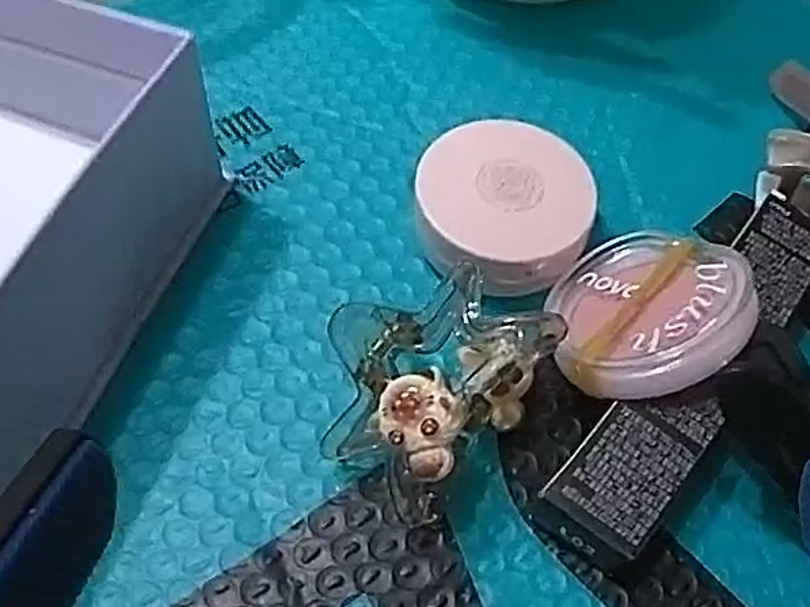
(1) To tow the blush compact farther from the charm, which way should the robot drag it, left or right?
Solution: right
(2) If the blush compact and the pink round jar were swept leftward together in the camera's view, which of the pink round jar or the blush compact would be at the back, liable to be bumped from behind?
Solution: the blush compact
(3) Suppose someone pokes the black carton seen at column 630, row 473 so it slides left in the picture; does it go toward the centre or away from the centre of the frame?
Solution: toward the centre
